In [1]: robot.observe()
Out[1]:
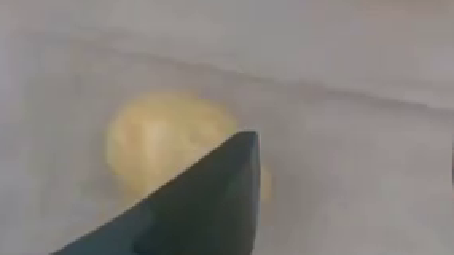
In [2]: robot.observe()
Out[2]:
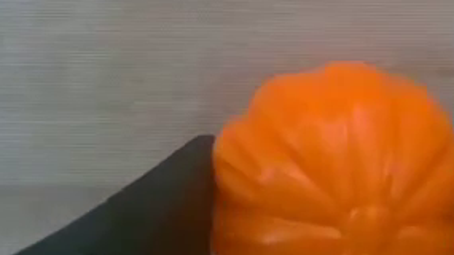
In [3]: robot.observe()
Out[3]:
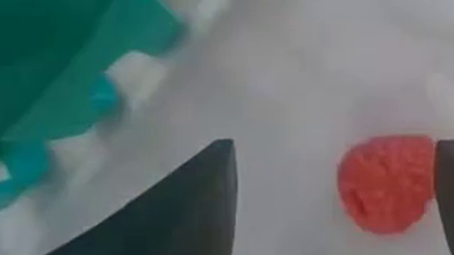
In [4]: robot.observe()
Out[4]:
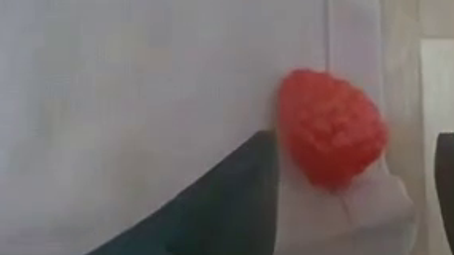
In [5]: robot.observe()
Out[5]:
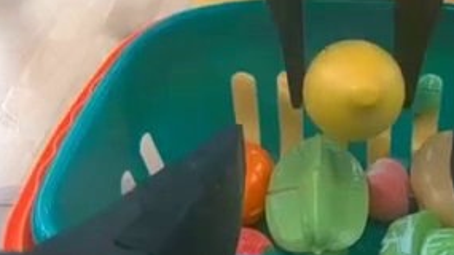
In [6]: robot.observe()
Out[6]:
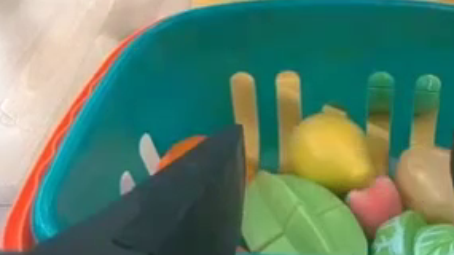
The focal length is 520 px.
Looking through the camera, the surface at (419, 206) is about 253 mm away.
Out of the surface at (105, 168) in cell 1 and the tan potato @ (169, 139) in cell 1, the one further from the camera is the surface at (105, 168) in cell 1.
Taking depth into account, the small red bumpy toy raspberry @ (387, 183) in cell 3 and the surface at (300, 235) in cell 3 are 28 mm apart.
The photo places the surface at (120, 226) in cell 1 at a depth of 71 mm.
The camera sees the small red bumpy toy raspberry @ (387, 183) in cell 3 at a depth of 136 mm.
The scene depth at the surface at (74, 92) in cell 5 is 407 mm.
